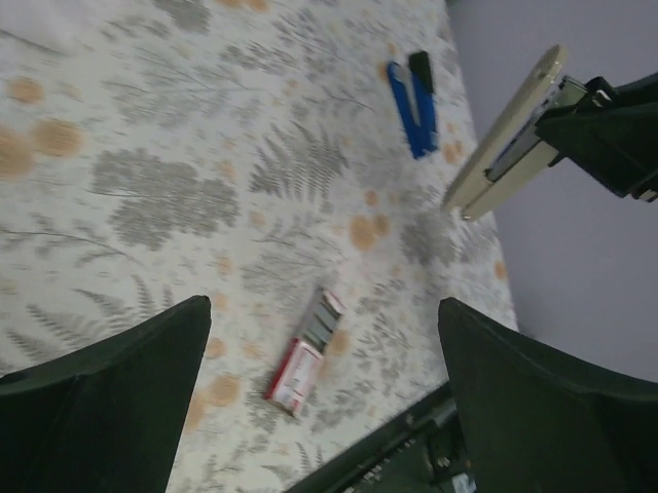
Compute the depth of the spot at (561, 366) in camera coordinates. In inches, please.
3.3 inches.
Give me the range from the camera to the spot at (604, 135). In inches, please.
11.2 inches.
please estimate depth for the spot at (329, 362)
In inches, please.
17.7 inches.
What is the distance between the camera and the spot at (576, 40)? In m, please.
0.677 metres.
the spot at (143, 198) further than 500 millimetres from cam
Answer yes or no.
No.
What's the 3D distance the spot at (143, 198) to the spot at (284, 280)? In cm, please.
15.9 centimetres.
